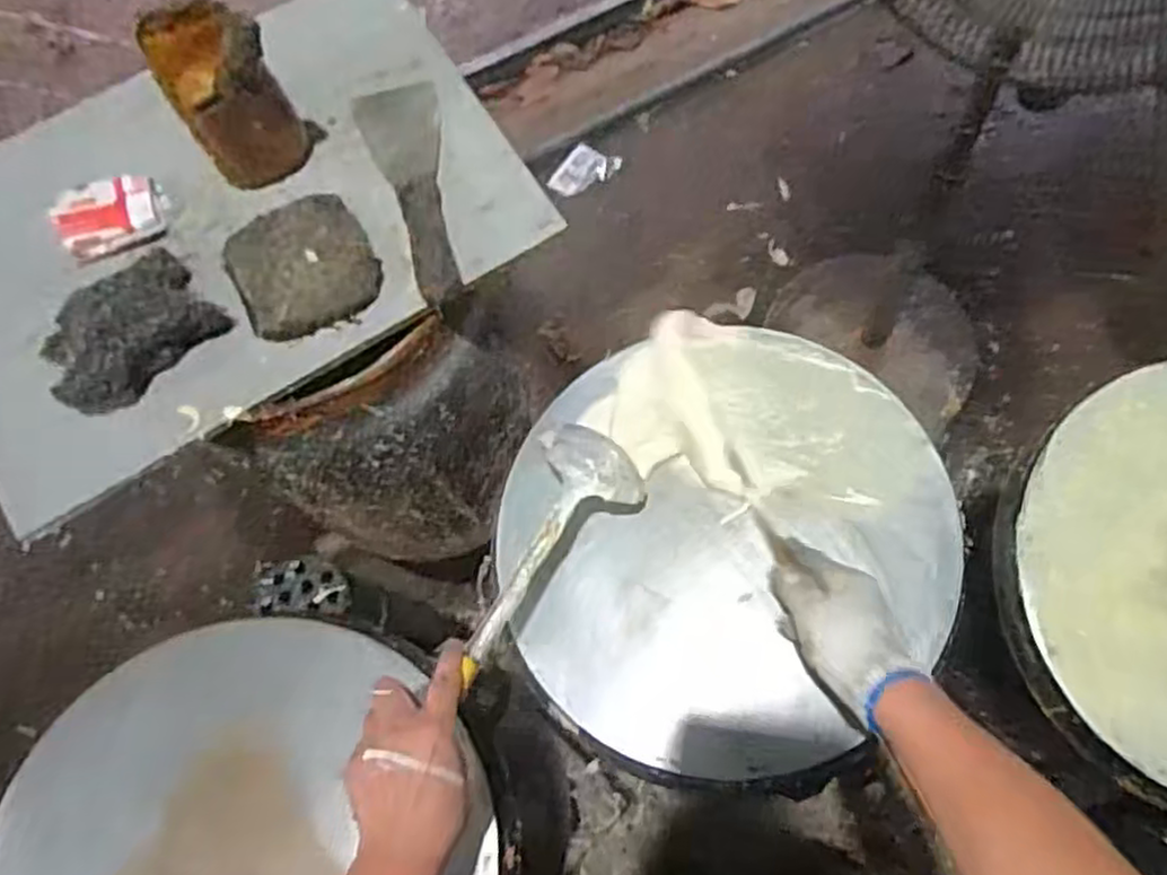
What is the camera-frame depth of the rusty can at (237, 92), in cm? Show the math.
Edges: (179, 0), (275, 184)
Physical size across the line of sight ≈ 16.4 cm
Size in pixels = √((275 − 179)² + (184 − 0)²) = 208 px
Focal length ≈ 810 px
Distance = focal length × physical size ÷ size in pixels = 810 × 16.4 ÷ 208 = 63.9 cm
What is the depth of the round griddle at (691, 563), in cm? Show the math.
Edges: (494, 557), (962, 557)
Physical size across the line of sight ≈ 40.0 cm
Size in pixels = 962 − 494 = 468 px
Distance = focal length × physical size ÷ size in pixels = 810 × 40.0 ÷ 468 = 69.2 cm
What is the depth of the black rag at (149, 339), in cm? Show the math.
Edges: (51, 389), (191, 280)
Physical size across the line of sight ≈ 13.5 cm
Size in pixels = √((191 − 51)² + (389 − 280)²) = 177 px
Distance = focal length × physical size ÷ size in pixels = 810 × 13.5 ÷ 177 = 61.8 cm
